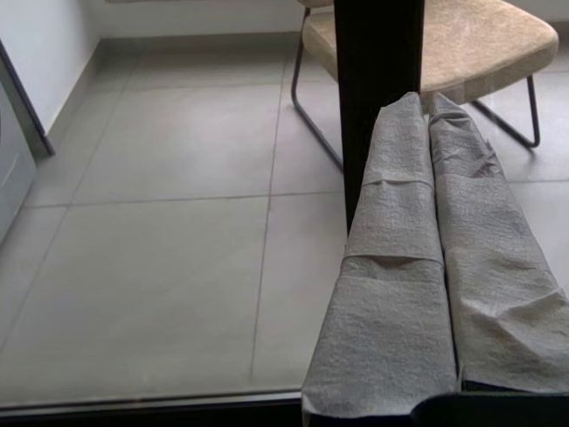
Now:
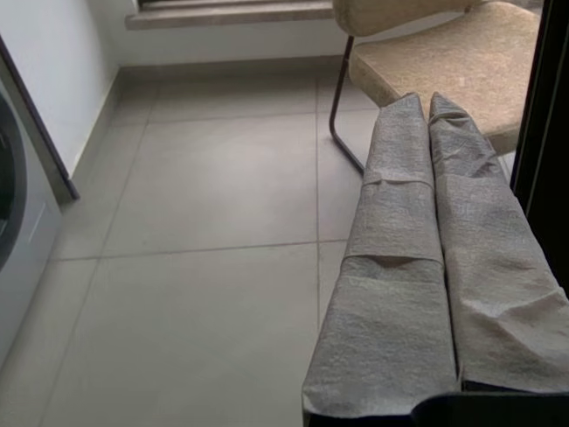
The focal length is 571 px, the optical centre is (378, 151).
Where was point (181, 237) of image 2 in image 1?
[145, 189]
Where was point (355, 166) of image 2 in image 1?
[314, 133]
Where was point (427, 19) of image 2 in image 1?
out of view
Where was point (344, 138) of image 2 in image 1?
[305, 106]
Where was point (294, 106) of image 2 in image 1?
[261, 77]
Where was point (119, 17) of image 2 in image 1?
out of view
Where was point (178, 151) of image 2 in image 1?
[150, 115]
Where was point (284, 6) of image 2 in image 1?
out of view
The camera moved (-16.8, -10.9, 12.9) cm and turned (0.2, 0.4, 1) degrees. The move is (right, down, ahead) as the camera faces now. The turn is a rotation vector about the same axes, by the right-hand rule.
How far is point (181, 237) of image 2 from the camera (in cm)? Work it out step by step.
Match in image 1: (145, 189)
Lens distortion: small
With the camera's turn undone = (145, 189) rotated by (-0.2, -0.4, -1) degrees = (141, 195)
Shift in y = 195 − 237 = -42 px
Pixels from centre = 195 − 151 = 44 px
Depth = (focal length × move down − pixels from centre × move ahead) ÷ shift = (571 × (-10.9) − 44 × 12.9) ÷ (-42) = (-6223.9 − 567.6) ÷ (-42) = -6791.5 ÷ (-42) = 161.7 cm
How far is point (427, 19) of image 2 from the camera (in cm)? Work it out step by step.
Match in image 1: out of view, so can't triangulate
Depth by eye ≈ 176.4 cm
